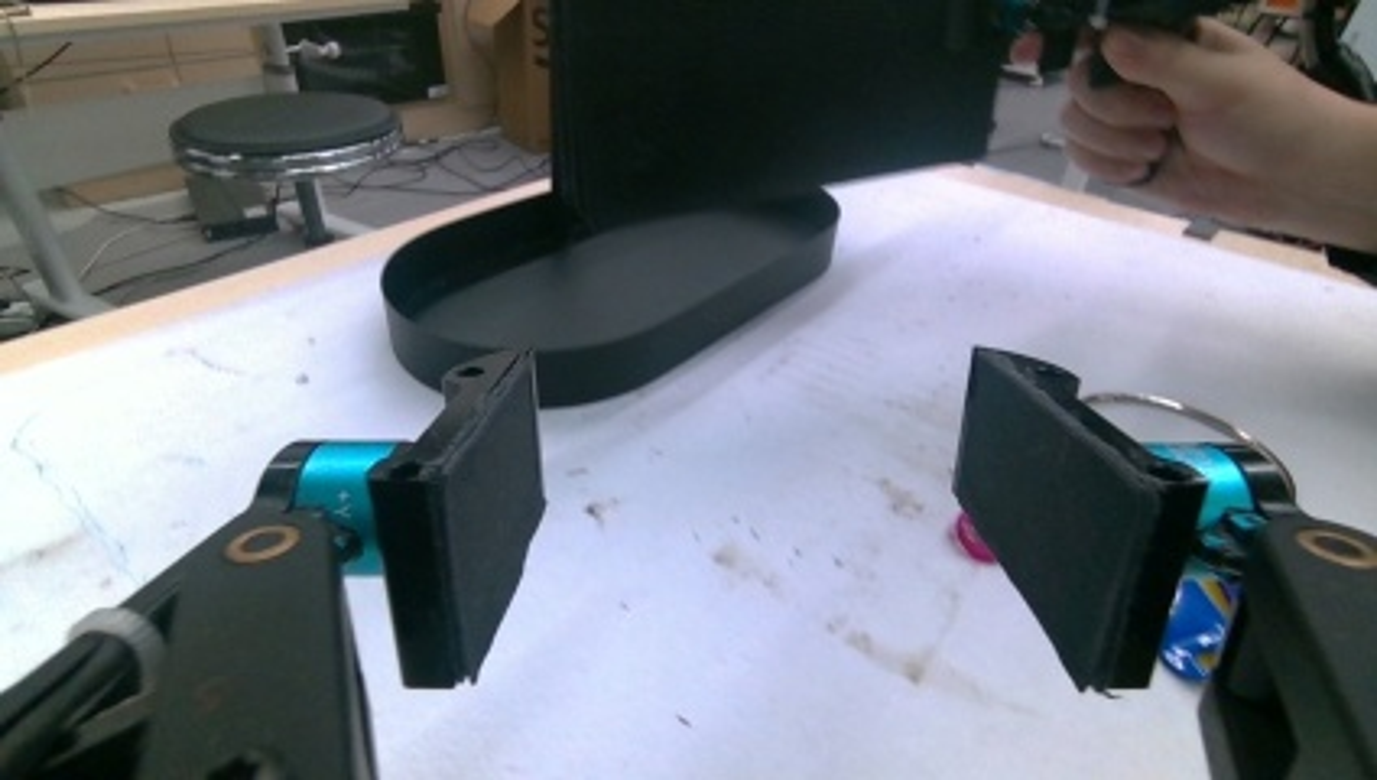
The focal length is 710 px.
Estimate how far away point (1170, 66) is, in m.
0.29
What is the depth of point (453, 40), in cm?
259.9
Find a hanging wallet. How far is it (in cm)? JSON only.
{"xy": [764, 89], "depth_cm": 26.3}
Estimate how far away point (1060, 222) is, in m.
0.54
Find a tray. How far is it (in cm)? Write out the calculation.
Location: (618, 310)
Opposite edges: (385, 304), (791, 295)
Size in the image = √((791 - 385)² + (304 - 295)²) = 406 px
True size ≈ 21.3 cm
Depth = focal length × true size / size in the image = 710 × 21.3 / 406 = 37.2 cm
